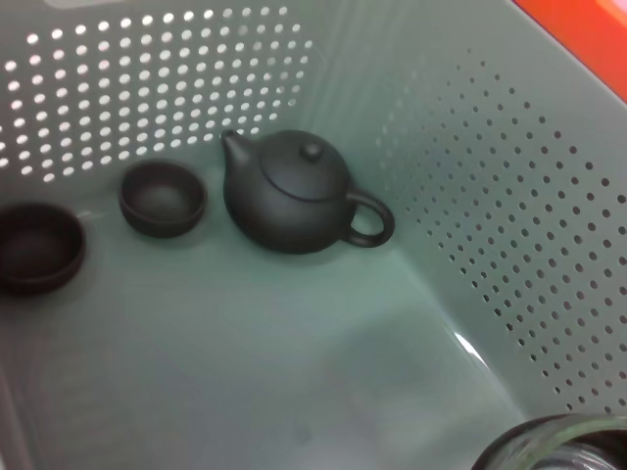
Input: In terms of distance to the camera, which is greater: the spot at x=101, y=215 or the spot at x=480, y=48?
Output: spot at x=101, y=215
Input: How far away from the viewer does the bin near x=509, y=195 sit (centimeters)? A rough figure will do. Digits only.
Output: 31
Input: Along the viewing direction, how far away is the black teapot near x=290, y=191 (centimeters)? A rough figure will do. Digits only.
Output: 33
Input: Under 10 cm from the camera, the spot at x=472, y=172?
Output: no
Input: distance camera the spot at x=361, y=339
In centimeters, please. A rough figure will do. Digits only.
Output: 34
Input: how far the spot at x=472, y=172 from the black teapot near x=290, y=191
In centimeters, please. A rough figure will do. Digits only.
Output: 10
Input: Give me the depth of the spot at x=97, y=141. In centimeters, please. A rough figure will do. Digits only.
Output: 31
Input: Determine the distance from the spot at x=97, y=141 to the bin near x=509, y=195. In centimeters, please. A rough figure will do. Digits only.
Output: 22
